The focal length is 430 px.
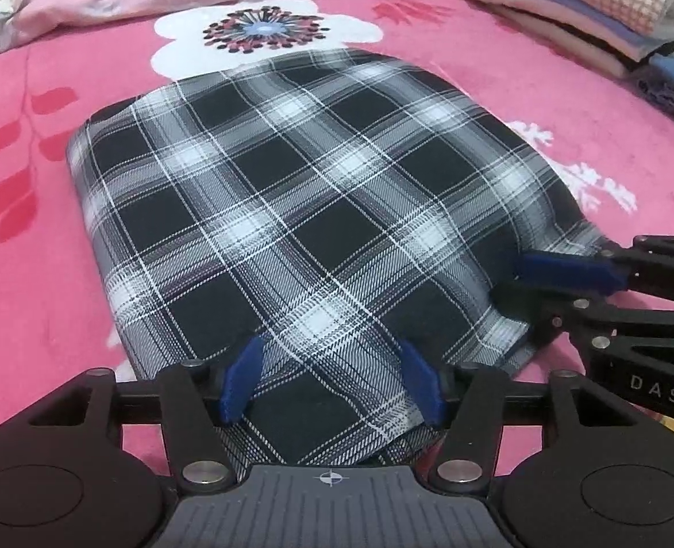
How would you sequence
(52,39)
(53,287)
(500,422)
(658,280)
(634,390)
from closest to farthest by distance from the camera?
(500,422) → (634,390) → (658,280) → (53,287) → (52,39)

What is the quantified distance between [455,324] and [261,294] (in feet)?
0.254

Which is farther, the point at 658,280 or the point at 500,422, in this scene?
the point at 658,280

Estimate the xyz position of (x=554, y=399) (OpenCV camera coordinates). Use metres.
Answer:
(0.043, 0.026, 0.074)

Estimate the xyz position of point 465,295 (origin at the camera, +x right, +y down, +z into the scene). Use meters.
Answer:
(0.053, 0.009, 0.172)

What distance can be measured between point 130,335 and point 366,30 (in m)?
0.382

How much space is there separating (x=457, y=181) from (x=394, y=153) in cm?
3.4

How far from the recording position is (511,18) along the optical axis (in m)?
0.484

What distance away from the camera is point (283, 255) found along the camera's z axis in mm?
178

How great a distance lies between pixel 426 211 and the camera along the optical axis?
18.6 centimetres

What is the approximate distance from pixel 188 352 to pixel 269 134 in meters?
0.121

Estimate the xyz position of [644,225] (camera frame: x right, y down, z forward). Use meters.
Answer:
(0.205, -0.028, 0.230)

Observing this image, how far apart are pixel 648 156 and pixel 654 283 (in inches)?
8.20

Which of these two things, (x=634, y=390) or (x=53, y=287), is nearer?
(x=634, y=390)

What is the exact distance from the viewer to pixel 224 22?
391 mm

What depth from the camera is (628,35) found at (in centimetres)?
34.1

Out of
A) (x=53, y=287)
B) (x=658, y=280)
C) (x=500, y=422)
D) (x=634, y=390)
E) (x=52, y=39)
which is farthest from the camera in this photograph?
(x=52, y=39)

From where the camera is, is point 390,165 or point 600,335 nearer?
point 600,335

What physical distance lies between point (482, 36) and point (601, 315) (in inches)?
16.05

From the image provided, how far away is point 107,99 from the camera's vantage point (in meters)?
0.296

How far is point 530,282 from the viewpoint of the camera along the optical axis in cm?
18.8

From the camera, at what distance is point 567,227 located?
0.204m

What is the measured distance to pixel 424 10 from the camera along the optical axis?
0.459 m
